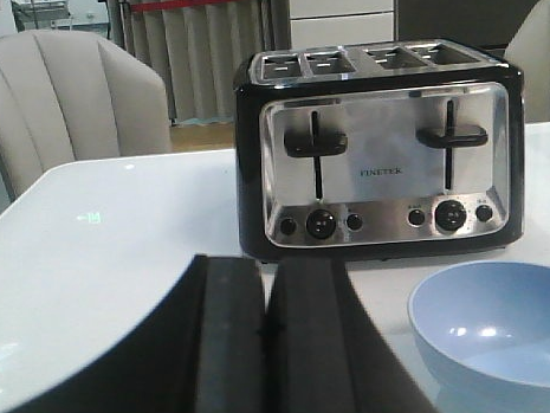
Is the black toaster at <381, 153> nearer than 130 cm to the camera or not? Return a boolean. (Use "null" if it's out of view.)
true
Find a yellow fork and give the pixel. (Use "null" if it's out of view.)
null
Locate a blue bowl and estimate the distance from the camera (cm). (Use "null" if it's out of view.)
<528, 342>, 40.8 cm
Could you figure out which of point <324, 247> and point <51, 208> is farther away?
point <51, 208>
